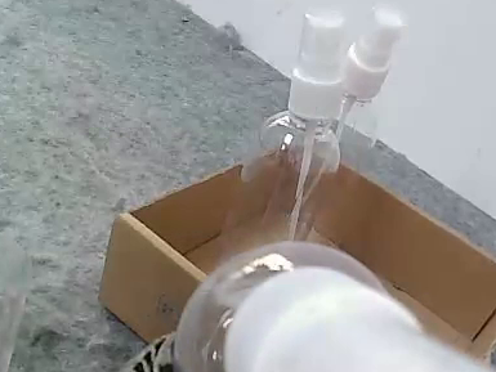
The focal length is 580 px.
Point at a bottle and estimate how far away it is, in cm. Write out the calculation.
Position in the image: (290, 166)
Edges: (268, 118), (338, 147)
Size in pixels = √((338 − 268)² + (147 − 118)²) = 76 px
Physical size ≈ 3.6 cm
Depth = focal length × physical size / size in pixels = 580 × 3.6 / 76 = 27.5 cm
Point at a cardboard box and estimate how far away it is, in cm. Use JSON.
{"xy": [456, 276], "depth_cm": 33.8}
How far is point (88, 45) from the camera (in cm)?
46.7
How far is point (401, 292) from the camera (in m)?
0.358
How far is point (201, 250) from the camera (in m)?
0.326
